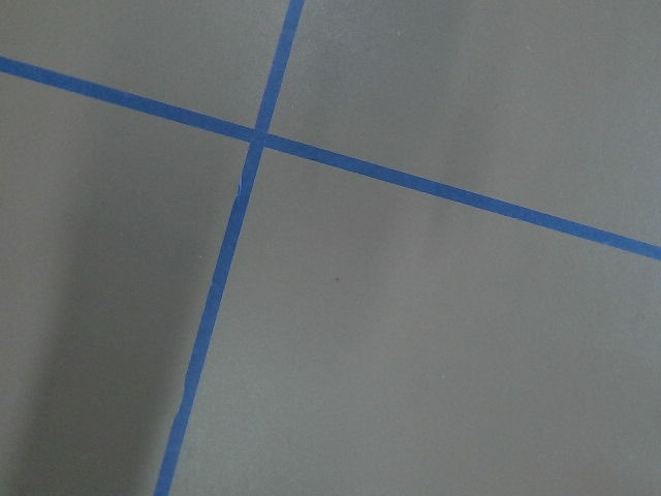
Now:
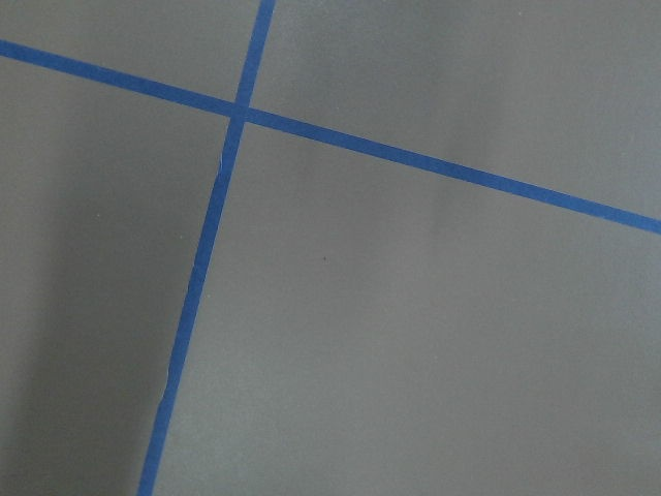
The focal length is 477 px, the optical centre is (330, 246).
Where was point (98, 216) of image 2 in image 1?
[121, 235]
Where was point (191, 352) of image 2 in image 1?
[207, 368]
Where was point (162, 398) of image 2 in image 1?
[178, 412]
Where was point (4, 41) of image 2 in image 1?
[37, 67]
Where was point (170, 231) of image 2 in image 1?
[190, 251]
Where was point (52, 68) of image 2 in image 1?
[81, 93]
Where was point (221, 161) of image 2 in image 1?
[240, 184]
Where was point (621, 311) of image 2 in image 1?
[622, 335]
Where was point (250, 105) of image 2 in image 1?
[269, 132]
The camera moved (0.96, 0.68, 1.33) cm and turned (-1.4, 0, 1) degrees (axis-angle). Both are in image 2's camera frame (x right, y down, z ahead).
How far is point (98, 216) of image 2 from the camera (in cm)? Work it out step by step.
Same point in image 1: (121, 235)
Lens distortion: small
Corrected for the turn = (121, 235) rotated by (1.4, 0, -1) degrees = (121, 227)
Parallax in x = 121 - 98 = 23 px
Pixels from centre = 121 - 330 = -209 px
Depth = (focal length * move right - pixels from centre * move ahead) / parallax = (477 * 0.96 - (-209) * 1.33) / 23 = (457.92 - (-277.97)) / 23 = 735.89 / 23 = 32.0 cm
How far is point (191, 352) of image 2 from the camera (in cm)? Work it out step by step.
Same point in image 1: (207, 368)
Lens distortion: small
Corrected for the turn = (207, 368) rotated by (1.4, 0, -1) degrees = (210, 358)
Parallax in x = 210 - 191 = 19 px
Pixels from centre = 210 - 330 = -120 px
Depth = (focal length * move right - pixels from centre * move ahead) / parallax = (477 * 0.96 - (-120) * 1.33) / 19 = (457.92 - (-159.6)) / 19 = 617.52 / 19 = 32.5 cm
